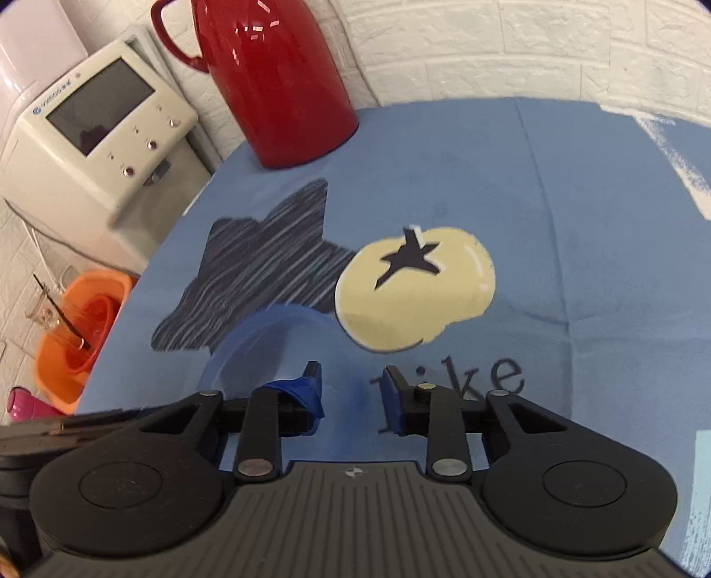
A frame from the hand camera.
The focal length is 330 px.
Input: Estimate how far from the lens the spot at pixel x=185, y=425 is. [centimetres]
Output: 7.5 cm
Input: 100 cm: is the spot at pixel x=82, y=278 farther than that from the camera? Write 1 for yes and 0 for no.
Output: 0
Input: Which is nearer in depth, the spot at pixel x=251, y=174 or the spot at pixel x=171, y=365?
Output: the spot at pixel x=171, y=365
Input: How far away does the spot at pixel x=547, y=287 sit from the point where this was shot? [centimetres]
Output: 18.0 cm
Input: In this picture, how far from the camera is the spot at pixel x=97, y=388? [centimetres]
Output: 25.3 cm
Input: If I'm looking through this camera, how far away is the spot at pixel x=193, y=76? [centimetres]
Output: 39.8 cm
